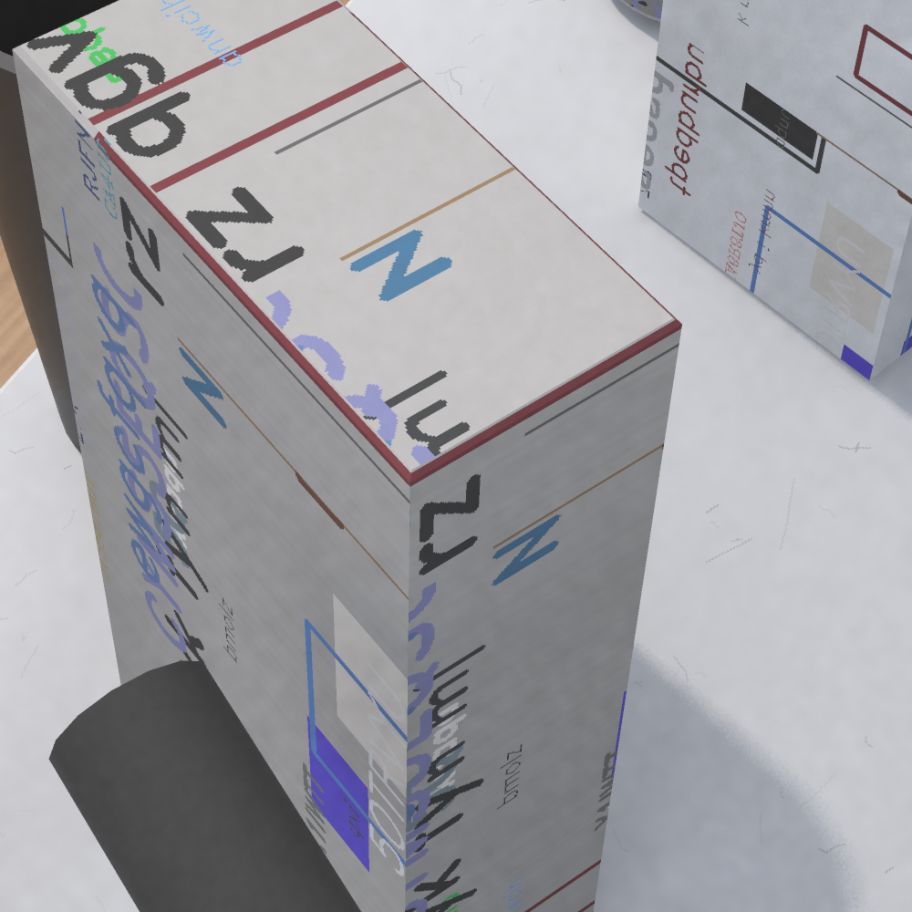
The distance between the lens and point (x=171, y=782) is 10.4 inches.
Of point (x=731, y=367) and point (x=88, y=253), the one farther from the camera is point (x=731, y=367).
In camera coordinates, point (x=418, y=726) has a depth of 11.6 inches.
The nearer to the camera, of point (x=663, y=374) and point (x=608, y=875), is point (x=663, y=374).
